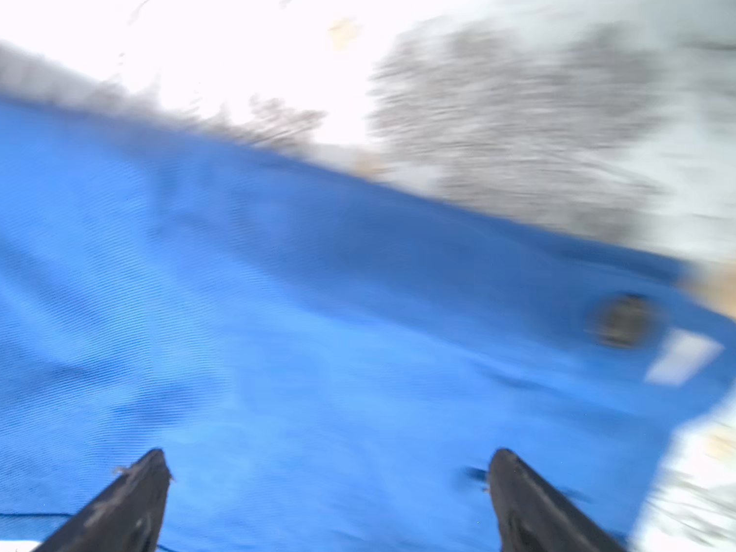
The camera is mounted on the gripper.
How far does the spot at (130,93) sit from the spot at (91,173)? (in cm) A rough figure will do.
approx. 5 centimetres
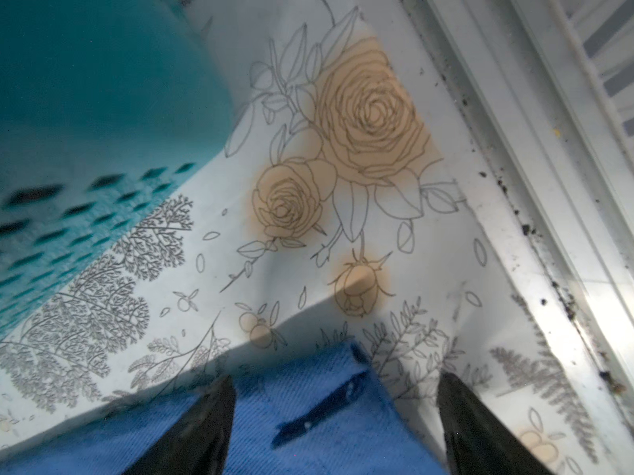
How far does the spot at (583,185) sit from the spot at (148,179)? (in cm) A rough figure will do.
approx. 17 centimetres
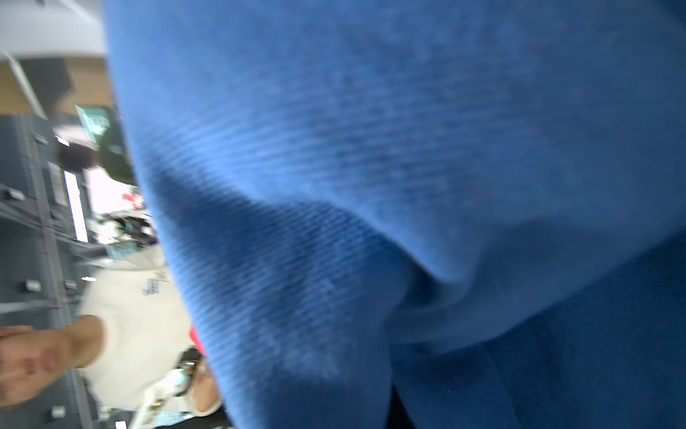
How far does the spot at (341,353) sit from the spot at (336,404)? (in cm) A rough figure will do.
approx. 1 centimetre
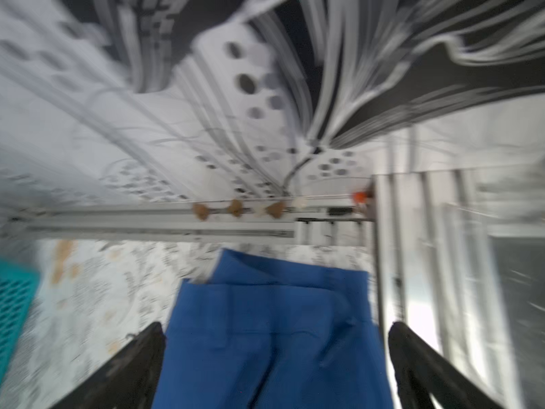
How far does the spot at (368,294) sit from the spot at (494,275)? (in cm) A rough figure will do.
approx. 11 centimetres
